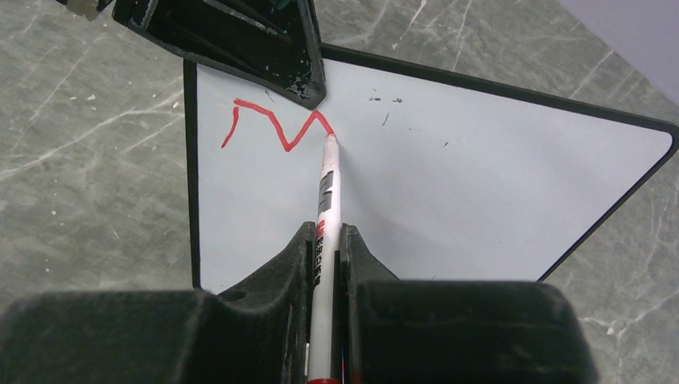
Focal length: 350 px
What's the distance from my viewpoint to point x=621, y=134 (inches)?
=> 8.2in
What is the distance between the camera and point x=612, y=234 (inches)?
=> 17.5in
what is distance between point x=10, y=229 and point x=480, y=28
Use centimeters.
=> 52.9cm
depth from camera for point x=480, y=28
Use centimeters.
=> 44.9cm
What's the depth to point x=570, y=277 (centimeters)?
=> 40.9cm
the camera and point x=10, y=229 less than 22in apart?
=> Yes
